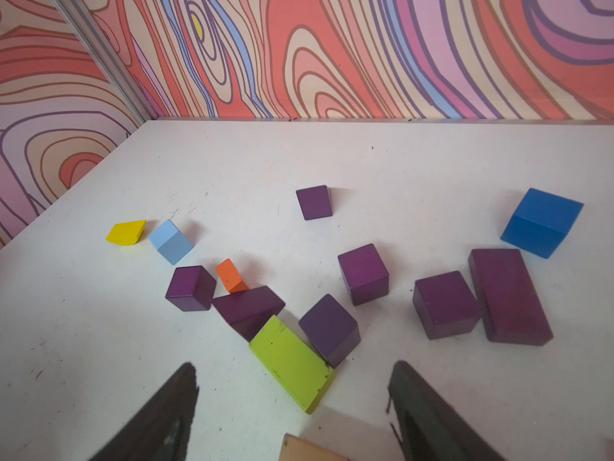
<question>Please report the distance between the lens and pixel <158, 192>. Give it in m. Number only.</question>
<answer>0.389</answer>
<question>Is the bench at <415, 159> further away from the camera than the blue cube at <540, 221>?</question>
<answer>Yes</answer>
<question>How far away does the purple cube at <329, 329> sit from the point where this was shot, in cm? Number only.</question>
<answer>17.6</answer>
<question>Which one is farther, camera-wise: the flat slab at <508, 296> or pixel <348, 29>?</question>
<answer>pixel <348, 29></answer>
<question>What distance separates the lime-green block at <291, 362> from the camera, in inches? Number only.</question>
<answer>7.2</answer>
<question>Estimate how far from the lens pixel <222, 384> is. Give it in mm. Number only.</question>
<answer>200</answer>
